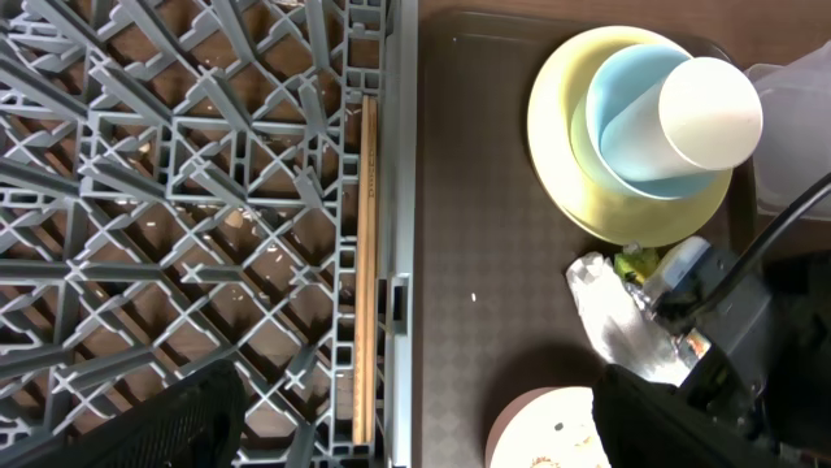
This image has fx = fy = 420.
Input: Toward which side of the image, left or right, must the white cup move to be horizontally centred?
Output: left
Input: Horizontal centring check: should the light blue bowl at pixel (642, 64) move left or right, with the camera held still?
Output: left
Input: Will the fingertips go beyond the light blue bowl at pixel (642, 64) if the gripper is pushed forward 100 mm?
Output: no
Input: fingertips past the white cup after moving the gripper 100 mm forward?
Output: no
